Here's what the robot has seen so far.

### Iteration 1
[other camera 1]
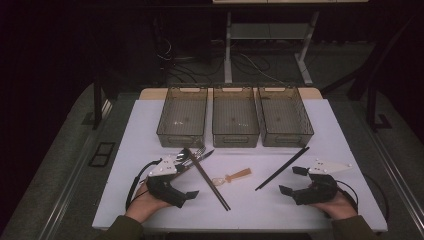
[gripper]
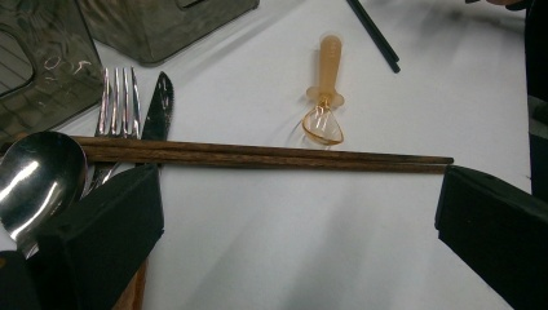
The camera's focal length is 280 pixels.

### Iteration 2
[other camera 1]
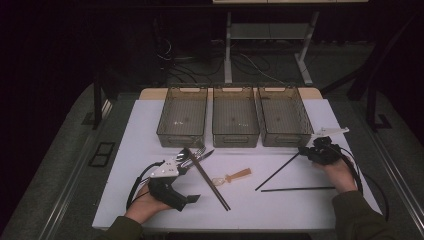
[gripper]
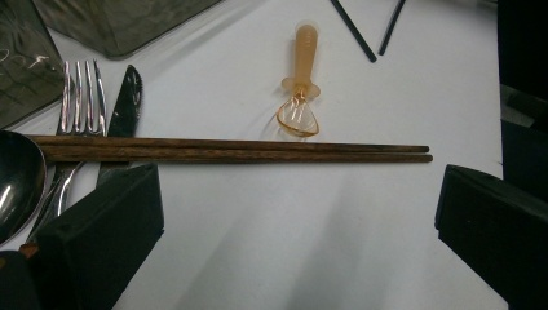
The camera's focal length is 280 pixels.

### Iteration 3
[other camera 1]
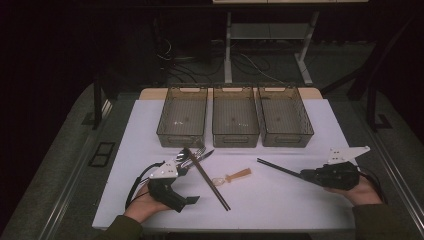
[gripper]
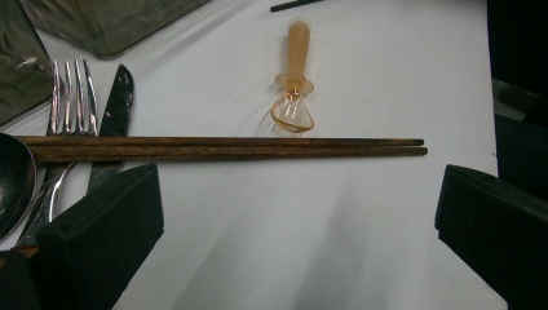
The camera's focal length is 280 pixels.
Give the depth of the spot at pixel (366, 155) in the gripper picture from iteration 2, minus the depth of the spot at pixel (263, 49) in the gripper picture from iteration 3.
-59 mm
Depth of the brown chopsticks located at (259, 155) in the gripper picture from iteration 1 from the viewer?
160 mm
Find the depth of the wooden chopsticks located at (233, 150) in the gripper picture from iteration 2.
155 mm
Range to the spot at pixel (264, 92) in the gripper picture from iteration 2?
199 mm
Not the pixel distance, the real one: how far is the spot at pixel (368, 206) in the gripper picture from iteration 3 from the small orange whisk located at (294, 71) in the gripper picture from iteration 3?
107 mm
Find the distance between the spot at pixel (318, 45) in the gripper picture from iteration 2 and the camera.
249 mm
